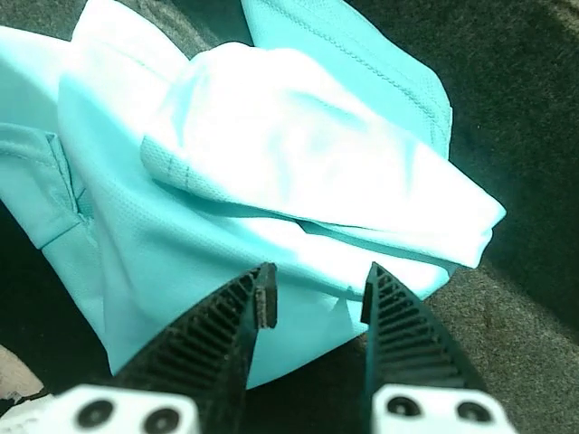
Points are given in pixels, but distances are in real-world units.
Find the distance between the spot at pixel [467, 134] and the spot at pixel [558, 41]. Roughly is fine. Don't use digits.
six centimetres
Determine whether the spot at pixel [467, 134] is positioned at a distance of less than 9.5 centimetres from the camera.
no
Along the viewing direction, how far away is the spot at pixel [340, 17]? Roughly is fine. Don't use digits.
twenty centimetres
I'm trying to tell which is farther from the camera, the spot at pixel [549, 396] or the spot at pixel [173, 421].
the spot at pixel [549, 396]
What distance separates the spot at pixel [553, 129] from the camera? Roughly is fine. Don't use digits.
twenty centimetres
Which is at less depth: the spot at pixel [334, 383] or the spot at pixel [558, 41]?
the spot at pixel [558, 41]
